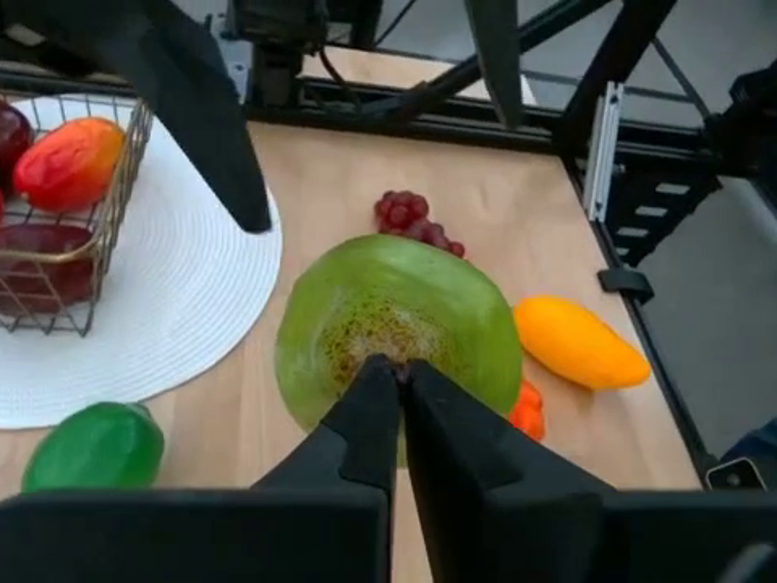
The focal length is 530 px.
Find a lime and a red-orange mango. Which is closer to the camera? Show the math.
Lime: pixel (93, 446), depth: about 30.0 cm
Red-orange mango: pixel (70, 159), depth: about 42.2 cm
Compare the depths: 30.0 < 42.2
Closer: lime
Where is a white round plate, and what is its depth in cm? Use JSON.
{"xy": [174, 316], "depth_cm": 42.5}
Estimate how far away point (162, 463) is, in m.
0.358
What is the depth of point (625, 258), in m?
0.804
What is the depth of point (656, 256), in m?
1.841
